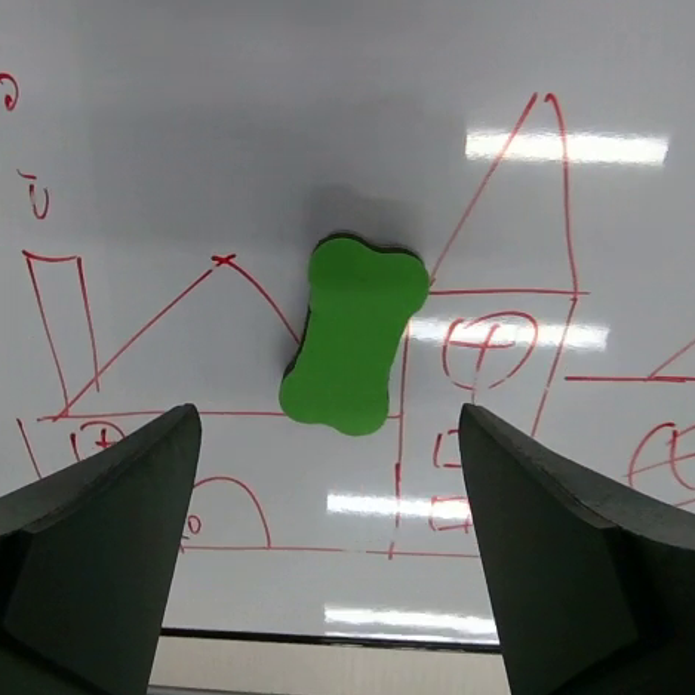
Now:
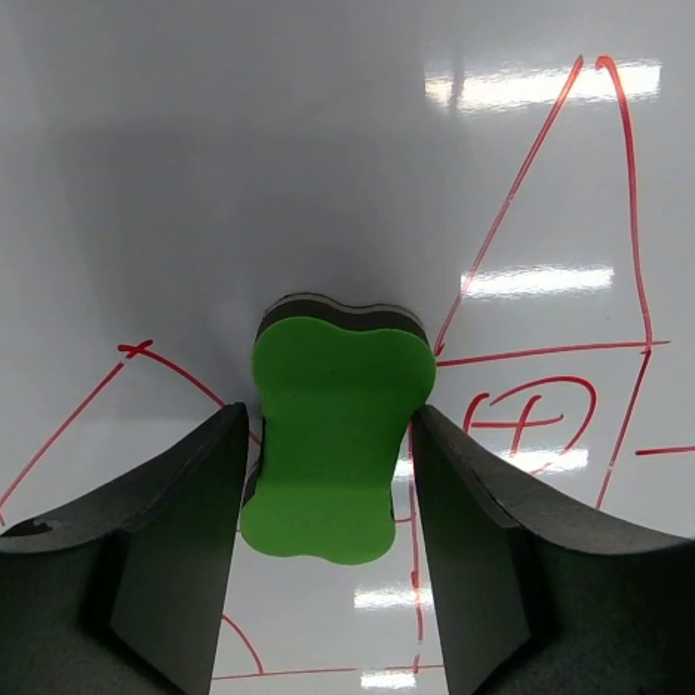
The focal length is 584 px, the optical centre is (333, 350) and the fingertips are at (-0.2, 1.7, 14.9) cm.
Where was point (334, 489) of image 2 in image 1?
[347, 369]
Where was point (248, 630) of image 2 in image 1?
[264, 502]
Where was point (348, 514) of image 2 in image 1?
[355, 390]
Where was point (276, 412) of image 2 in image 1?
[319, 305]
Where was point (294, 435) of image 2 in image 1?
[328, 324]
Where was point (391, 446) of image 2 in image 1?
[393, 343]
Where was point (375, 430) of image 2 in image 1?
[384, 329]
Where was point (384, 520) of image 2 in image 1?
[380, 401]
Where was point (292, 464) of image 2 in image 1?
[323, 348]
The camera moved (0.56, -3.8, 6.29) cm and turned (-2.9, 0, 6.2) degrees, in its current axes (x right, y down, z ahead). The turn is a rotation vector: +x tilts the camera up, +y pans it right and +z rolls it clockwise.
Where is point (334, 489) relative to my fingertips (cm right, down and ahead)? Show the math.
Same point in image 1: (347, 369)
Lens distortion: small
Corrected for the turn = (347, 369) rotated by (2.9, 0, -6.2) degrees = (347, 338)
Parallax in y = 338 - 489 = -151 px
Pixels from centre = 338 - 350 = -12 px
Depth = (focal length · move down - pixels from centre · move ahead) / parallax = (584 · (-3.8) - (-12) · 6.29) / (-151) = (-2219.2 - (-75.48)) / (-151) = -2143.72 / (-151) = 14.2 cm
Right of the camera = (x - centre x) · depth / focal length = (334 - 333) · 14.2 / 584 = 0.0 cm
Down from the camera = (y - centre y) · depth / focal length = (489 - 350) · 14.2 / 584 = 3.4 cm
From the fingertips = (right, down, depth) - fingertips = (0.0, 3.4, 14.2) - (-0.2, 1.7, 14.9) = (0.2, 1.7, -0.7) cm
Would the fingertips close on that exact spot? yes
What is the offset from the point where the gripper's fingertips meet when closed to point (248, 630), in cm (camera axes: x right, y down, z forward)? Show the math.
Same point in image 1: (264, 502)
Lens distortion: small
Corrected for the turn = (264, 502) rotated by (2.9, 0, -6.2) degrees = (280, 477)
Parallax in y = 477 - 630 = -153 px
Pixels from centre = 477 - 350 = 127 px
Depth = (focal length · move down - pixels from centre · move ahead) / parallax = (584 · (-3.8) - 127 · 6.29) / (-153) = (-2219.2 - 798.83) / (-153) = -3018.03 / (-153) = 19.7 cm
Right of the camera = (x - centre x) · depth / focal length = (248 - 333) · 19.7 / 584 = -2.9 cm
Down from the camera = (y - centre y) · depth / focal length = (630 - 350) · 19.7 / 584 = 9.4 cm
From the fingertips = (right, down, depth) - fingertips = (-2.9, 9.4, 19.7) - (-0.2, 1.7, 14.9) = (-2.7, 7.7, 4.8) cm
Would the fingertips close on that exact spot? no
